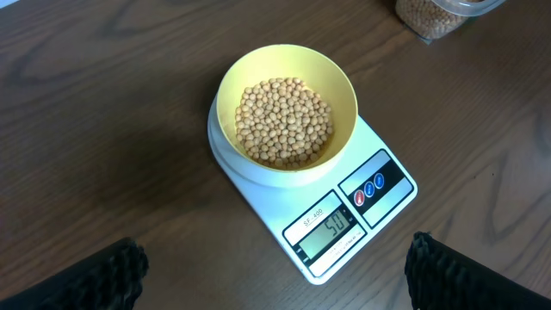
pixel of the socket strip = socket strip not found
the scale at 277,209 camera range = 10.5 in
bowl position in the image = 342,93
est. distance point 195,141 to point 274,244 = 5.4 in
